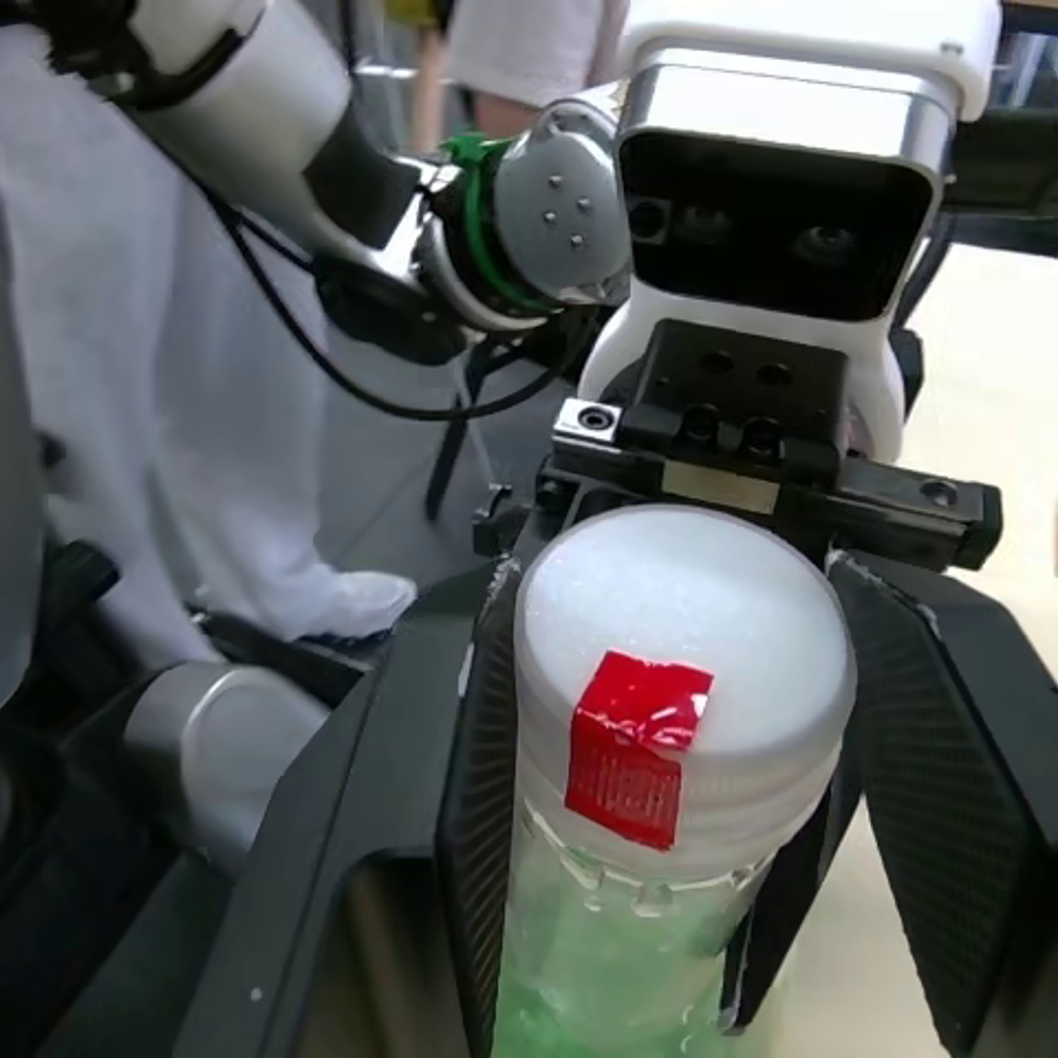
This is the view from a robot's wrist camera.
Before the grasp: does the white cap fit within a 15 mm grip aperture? no
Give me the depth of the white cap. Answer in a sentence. That's 96 mm.
